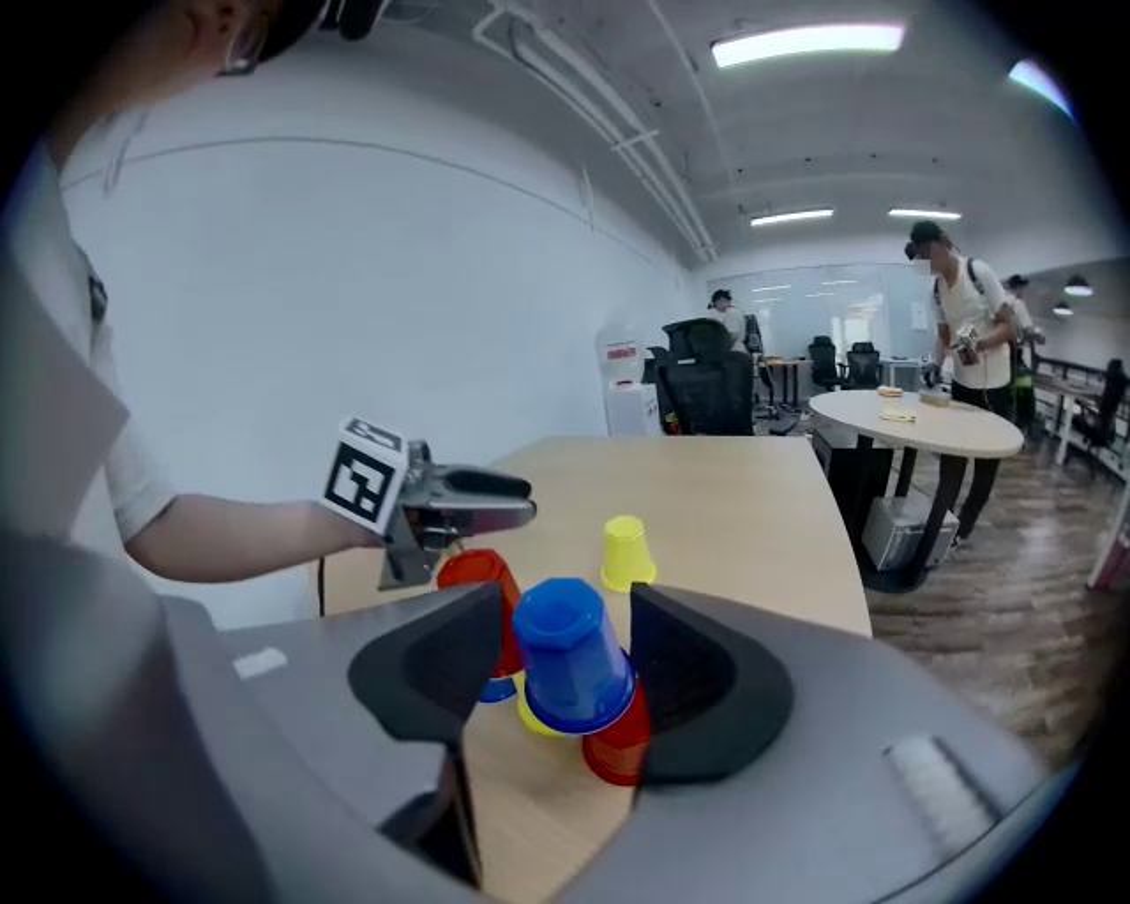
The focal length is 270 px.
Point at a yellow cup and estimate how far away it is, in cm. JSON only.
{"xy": [629, 564], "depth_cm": 30.0}
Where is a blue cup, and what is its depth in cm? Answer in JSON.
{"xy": [578, 673], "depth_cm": 11.5}
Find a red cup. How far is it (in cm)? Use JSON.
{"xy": [477, 565], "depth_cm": 17.1}
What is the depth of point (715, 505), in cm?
43.8
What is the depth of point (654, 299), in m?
2.673
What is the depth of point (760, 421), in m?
3.214
